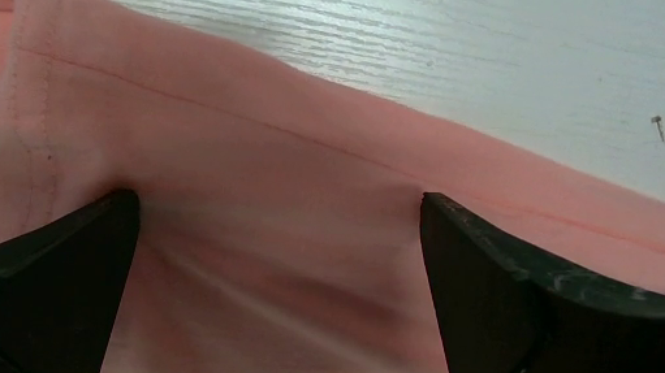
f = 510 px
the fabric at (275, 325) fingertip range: 4.2 centimeters
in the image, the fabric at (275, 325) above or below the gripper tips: below
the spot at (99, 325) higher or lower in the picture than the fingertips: lower
